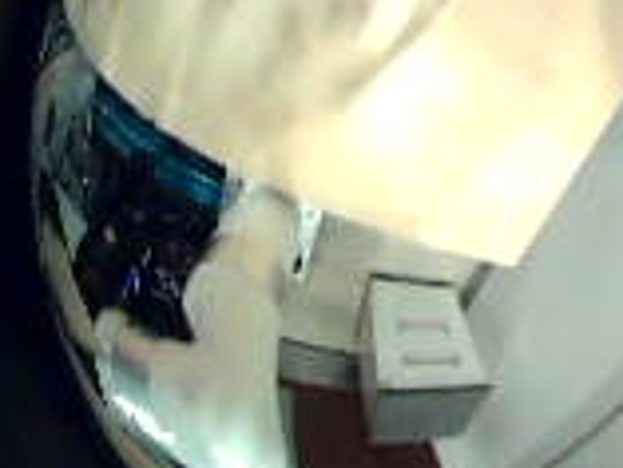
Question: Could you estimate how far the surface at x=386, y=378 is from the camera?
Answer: about 102.0 centimeters

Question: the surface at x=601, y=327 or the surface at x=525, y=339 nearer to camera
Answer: the surface at x=601, y=327

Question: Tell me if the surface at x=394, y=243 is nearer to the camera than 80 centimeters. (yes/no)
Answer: no

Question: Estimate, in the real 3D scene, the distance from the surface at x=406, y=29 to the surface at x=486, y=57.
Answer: about 8.8 centimeters

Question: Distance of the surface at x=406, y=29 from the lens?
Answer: about 25.5 centimeters

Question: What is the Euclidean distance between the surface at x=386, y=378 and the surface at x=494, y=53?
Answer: about 102.0 centimeters

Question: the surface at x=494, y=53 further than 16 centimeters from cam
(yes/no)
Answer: yes

